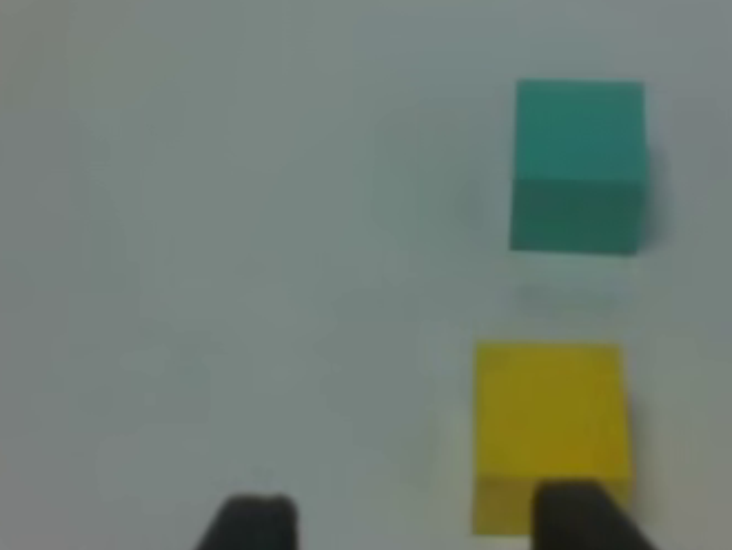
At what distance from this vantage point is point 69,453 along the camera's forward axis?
0.40 meters

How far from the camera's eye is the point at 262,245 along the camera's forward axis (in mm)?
439

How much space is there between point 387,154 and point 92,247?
10.4cm

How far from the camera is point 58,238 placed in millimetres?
444

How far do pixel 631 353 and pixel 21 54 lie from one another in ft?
0.81

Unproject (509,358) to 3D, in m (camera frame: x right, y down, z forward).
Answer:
(0.040, 0.023, 0.375)

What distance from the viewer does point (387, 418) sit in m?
0.40

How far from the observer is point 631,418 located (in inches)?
15.65

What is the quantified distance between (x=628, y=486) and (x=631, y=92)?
0.430 ft

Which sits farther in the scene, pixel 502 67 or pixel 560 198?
pixel 502 67

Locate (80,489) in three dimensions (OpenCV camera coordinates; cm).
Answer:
(-8.2, 6.1, 39.0)

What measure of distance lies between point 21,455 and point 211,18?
0.19 m

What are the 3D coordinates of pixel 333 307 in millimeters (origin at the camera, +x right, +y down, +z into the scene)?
(-10, 10, 424)

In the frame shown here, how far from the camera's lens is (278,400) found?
405 millimetres

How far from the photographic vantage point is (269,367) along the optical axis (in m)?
0.41

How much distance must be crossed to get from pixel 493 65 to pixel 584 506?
1.258 ft

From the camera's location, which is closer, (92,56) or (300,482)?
(300,482)

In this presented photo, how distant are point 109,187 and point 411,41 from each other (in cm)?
12.3

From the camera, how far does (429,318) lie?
420 mm

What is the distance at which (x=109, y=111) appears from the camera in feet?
1.56
